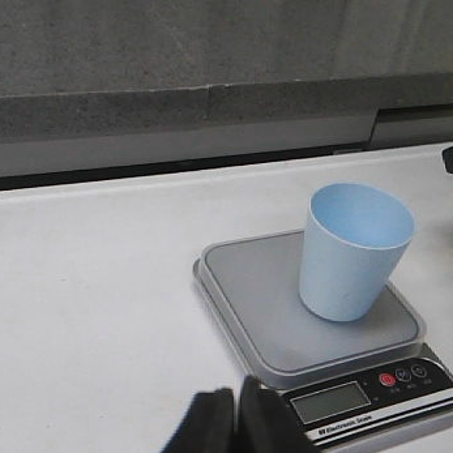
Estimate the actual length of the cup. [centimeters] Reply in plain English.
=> The real-world length of the cup comes to approximately 10.0 centimeters.
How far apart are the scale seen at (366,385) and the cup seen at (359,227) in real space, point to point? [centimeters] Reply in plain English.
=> Between the scale seen at (366,385) and the cup seen at (359,227), the distance is 11.7 centimeters.
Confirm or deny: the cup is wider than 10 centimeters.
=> Nope.
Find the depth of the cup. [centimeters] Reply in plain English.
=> Seen from the camera, the cup lies at a depth of 47.9 centimeters.
